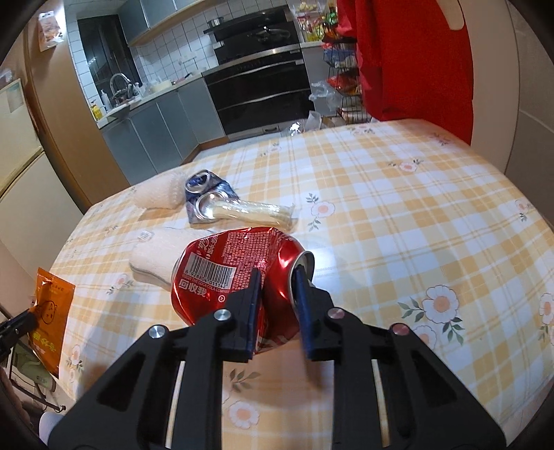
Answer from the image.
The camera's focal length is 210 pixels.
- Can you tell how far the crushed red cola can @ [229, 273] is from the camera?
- about 13 cm
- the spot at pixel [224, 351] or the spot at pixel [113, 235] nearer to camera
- the spot at pixel [224, 351]
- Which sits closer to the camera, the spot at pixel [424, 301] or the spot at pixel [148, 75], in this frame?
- the spot at pixel [424, 301]
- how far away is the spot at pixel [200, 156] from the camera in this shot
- about 192 cm
